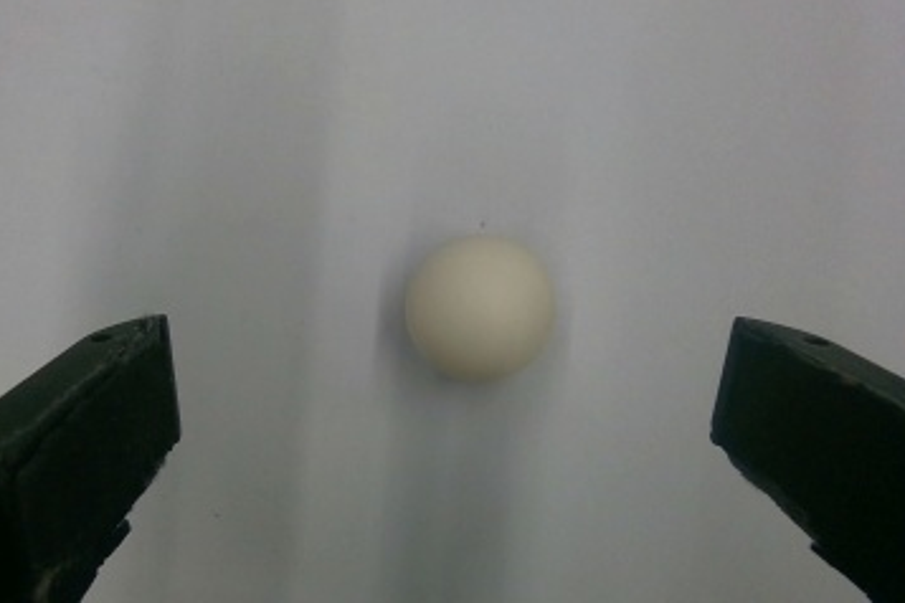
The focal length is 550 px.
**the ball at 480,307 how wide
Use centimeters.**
3.9 cm

